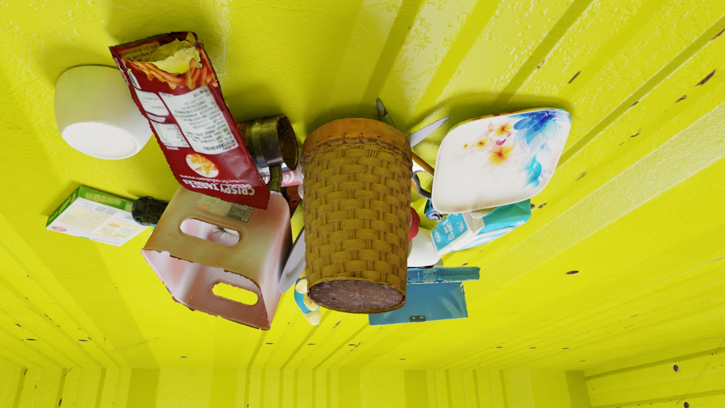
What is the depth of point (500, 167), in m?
0.722
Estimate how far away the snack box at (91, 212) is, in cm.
91.1
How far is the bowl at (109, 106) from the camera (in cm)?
61.3
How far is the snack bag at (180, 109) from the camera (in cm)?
57.7
